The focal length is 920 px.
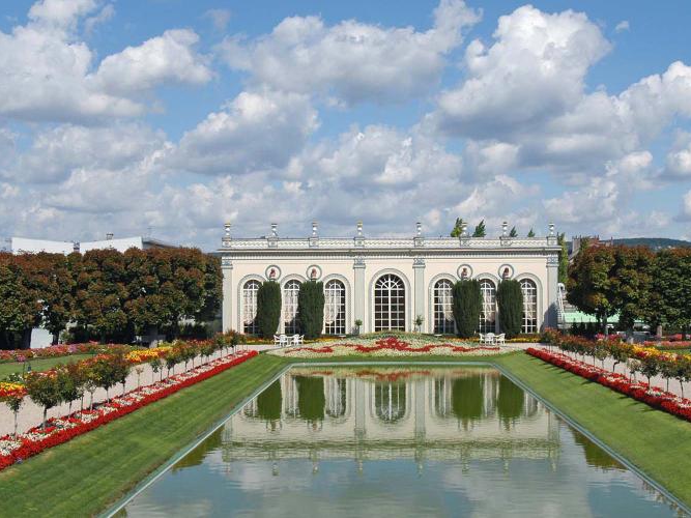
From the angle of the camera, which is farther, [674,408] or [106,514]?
[674,408]

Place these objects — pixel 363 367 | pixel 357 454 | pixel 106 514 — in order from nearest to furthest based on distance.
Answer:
pixel 106 514
pixel 357 454
pixel 363 367

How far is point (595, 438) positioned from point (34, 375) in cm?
1591

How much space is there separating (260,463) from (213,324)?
5128 centimetres

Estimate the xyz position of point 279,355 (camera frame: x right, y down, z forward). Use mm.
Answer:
(-3942, 5778, 54835)

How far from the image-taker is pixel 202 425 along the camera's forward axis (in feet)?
98.0

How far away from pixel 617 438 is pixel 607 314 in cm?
3793

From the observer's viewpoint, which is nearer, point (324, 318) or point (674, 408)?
point (674, 408)

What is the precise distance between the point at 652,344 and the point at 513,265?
46.2 feet

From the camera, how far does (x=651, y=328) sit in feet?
221

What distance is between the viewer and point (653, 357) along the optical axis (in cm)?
3171

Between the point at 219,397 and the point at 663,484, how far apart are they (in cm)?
1992

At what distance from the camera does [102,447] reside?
24174mm

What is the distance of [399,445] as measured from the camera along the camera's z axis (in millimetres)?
25694

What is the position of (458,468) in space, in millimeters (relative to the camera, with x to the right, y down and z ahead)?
(2779, 5161, 22435)

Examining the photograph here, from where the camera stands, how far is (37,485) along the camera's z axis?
1984 cm

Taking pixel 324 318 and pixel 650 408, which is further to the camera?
pixel 324 318

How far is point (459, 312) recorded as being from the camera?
2568 inches

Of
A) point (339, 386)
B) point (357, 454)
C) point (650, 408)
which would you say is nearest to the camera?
point (357, 454)

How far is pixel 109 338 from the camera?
219 ft

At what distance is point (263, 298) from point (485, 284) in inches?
645

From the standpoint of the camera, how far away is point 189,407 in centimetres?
3254

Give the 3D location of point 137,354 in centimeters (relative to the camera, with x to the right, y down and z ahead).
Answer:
(-1060, 489, 4717)
